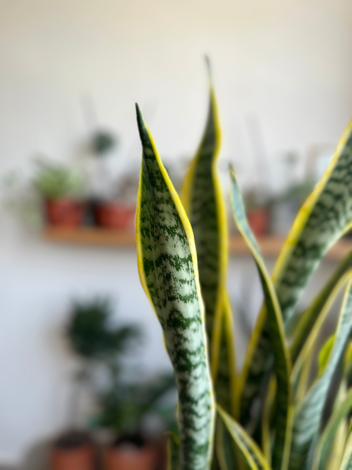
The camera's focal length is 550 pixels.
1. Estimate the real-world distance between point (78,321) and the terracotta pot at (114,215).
My estimate is 0.32 meters.
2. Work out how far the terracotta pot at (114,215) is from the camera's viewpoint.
About 1.50 meters.
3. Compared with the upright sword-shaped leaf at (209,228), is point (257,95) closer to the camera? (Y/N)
N
